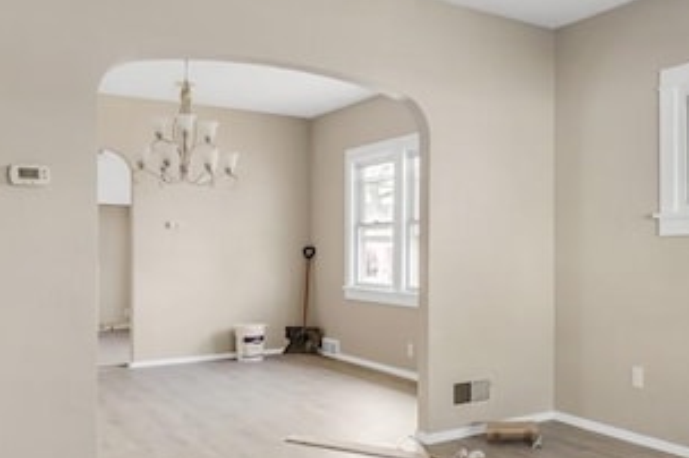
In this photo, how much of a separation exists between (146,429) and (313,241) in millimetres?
3889

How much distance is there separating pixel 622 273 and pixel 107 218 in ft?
24.1

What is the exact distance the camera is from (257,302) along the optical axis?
818 centimetres

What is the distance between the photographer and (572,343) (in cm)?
460

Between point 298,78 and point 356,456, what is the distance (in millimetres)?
3686

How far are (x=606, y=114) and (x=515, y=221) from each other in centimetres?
93

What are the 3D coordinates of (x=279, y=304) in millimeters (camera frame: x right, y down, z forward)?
(-695, 892, 8308)

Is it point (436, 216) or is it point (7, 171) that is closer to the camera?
point (7, 171)

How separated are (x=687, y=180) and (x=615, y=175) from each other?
51 cm

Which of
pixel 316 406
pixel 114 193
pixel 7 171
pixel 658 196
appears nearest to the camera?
pixel 7 171

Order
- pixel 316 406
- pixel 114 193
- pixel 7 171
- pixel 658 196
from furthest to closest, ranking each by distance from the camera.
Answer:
pixel 114 193
pixel 316 406
pixel 658 196
pixel 7 171

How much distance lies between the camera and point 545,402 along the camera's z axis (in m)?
4.69

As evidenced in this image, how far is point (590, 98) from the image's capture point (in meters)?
4.49

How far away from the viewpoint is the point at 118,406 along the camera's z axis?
5632 mm

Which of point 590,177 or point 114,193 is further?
point 114,193

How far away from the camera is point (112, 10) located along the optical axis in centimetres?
349

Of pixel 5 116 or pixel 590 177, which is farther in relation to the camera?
pixel 590 177

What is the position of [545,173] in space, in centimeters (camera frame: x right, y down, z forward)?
(143, -39, 475)

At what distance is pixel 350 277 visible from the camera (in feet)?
25.2

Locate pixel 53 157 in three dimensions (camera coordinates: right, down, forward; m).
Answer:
(-1.25, -0.31, 3.37)

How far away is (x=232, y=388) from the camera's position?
6.15m

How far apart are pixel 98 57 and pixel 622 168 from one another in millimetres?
3006

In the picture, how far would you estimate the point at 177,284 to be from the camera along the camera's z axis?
773cm
